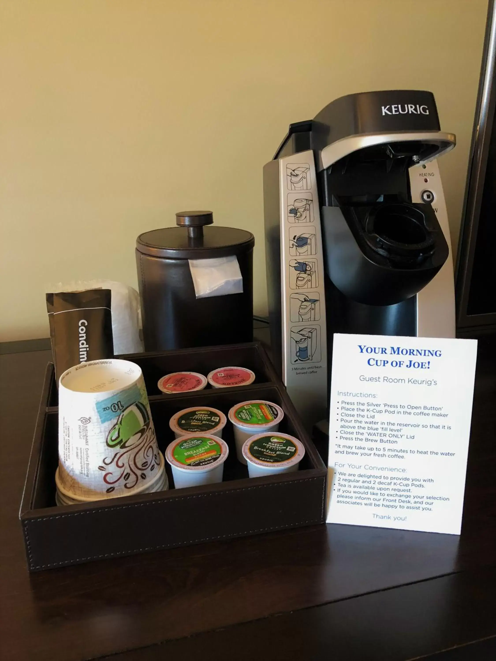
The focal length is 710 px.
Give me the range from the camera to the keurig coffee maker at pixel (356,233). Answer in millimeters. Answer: The camera is 593mm from the keurig coffee maker at pixel (356,233).
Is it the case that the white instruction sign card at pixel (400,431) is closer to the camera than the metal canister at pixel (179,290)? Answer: Yep
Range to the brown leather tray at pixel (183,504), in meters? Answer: Its depth is about 0.520m.
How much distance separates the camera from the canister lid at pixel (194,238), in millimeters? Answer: Estimated at 732mm.
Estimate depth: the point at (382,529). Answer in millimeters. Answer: About 555mm.
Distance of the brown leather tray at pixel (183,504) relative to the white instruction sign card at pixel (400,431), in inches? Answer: Roughly 6.8in in a straight line.
